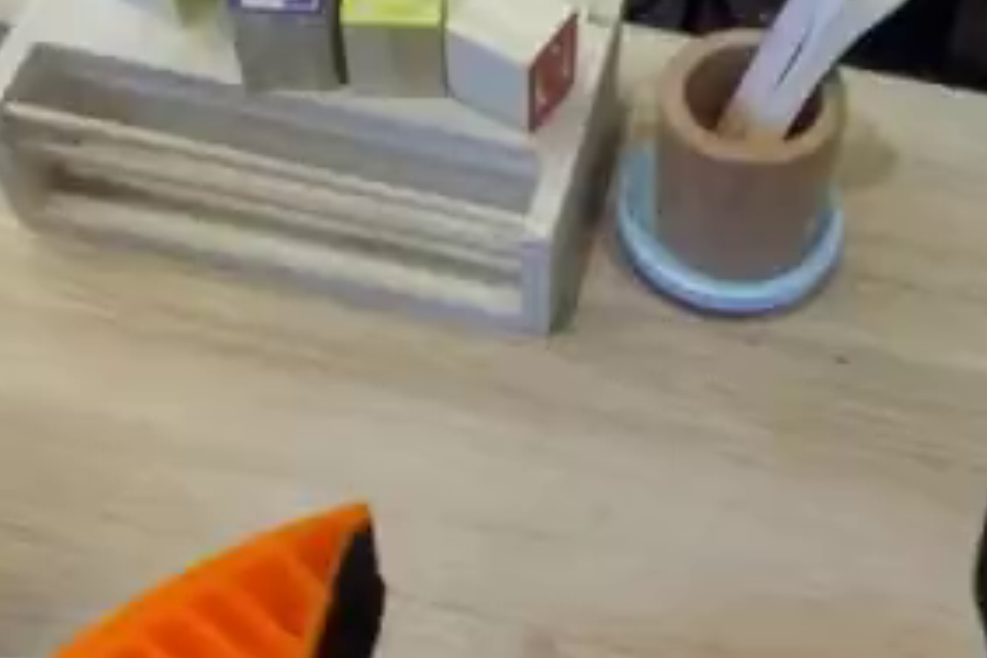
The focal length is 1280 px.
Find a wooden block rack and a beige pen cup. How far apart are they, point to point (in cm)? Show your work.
Wooden block rack: pixel (379, 201), depth: about 41.0 cm
Beige pen cup: pixel (740, 187), depth: about 39.1 cm
Difference in the image plane: about 11.4 cm
Depth difference = 41.0 - 39.1 = 1.9 cm
Total distance = sqrt(difference in the image plane^2 + depth difference^2) = sqrt(11.4^2 + 1.9^2) = 11.6 cm
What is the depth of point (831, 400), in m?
0.427
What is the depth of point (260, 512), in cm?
39.0
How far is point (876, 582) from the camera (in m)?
0.397
